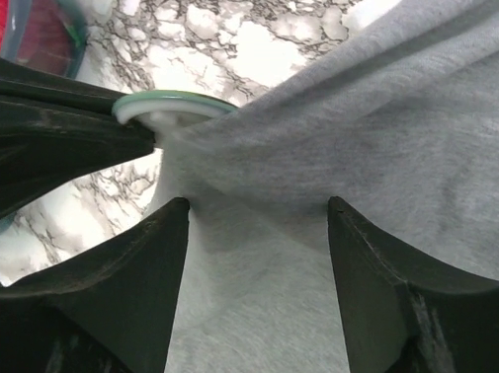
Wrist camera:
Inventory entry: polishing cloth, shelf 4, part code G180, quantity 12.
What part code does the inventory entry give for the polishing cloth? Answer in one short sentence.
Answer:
The part code is G180.
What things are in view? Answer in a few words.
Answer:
Cloth, black gripper parts, pale green-rimmed object, speckled surface
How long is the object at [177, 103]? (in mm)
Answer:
35 mm
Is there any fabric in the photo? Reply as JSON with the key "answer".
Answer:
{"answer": "yes"}
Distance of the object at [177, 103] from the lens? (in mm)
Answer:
107 mm
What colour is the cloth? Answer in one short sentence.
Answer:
The cloth is grey.
